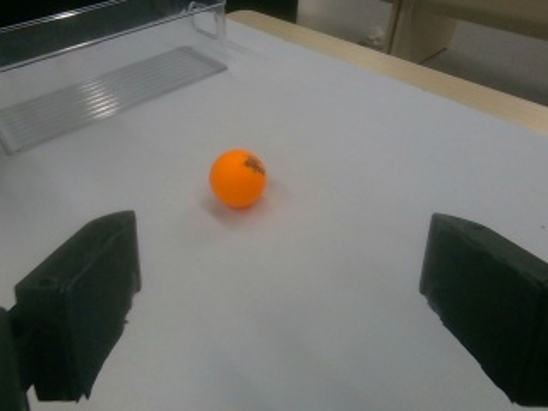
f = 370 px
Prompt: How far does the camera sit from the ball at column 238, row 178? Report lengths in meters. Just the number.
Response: 0.245

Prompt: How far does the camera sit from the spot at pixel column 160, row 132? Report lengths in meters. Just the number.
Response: 0.339

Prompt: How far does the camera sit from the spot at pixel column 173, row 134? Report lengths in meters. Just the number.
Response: 0.338

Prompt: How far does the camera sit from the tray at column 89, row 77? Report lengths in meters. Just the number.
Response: 0.329

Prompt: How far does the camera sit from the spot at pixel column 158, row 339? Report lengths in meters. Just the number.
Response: 0.199

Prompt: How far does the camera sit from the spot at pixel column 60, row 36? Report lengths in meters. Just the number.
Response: 0.371

